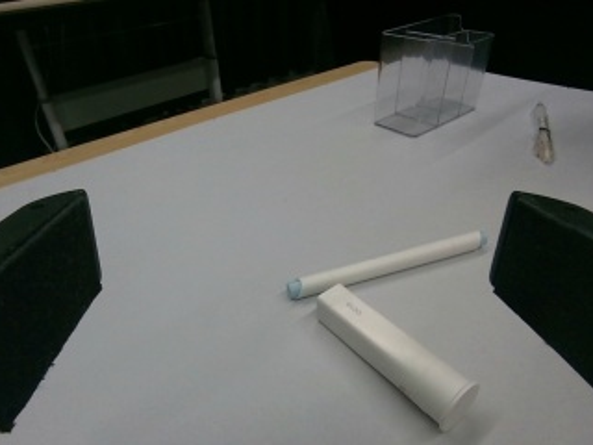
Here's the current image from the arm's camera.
Operator: What depth would a depth sensor at the camera report for point column 145, row 410? I need it in centimetres.
Robot: 20.0 centimeters
Operator: What depth would a depth sensor at the camera report for point column 364, row 82? I need it in centimetres.
Robot: 62.3 centimeters
Operator: What depth would a depth sensor at the camera report for the white marker near column 386, row 260? I need it in centimetres.
Robot: 27.6 centimeters
Operator: What depth would a depth sensor at the camera report for the white capped tube near column 395, row 355? I need it in centimetres.
Robot: 20.3 centimeters
Operator: What depth would a depth sensor at the camera report for point column 225, row 342? I need it in centimetres.
Robot: 23.5 centimeters
Operator: What depth would a depth sensor at the camera report for point column 547, row 162? I need it in centimetres.
Robot: 40.1 centimeters
